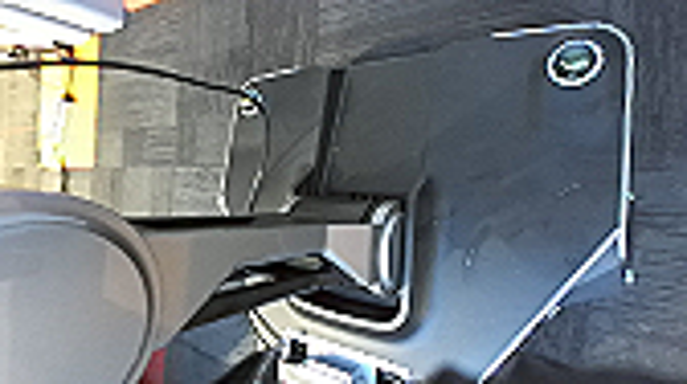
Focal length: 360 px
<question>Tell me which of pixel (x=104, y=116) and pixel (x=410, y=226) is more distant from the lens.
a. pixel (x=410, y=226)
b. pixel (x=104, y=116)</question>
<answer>b.</answer>
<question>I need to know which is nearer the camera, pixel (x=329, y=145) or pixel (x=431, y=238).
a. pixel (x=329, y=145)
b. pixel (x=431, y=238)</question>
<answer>b.</answer>
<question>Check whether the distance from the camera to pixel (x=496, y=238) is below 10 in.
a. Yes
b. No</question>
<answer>b.</answer>
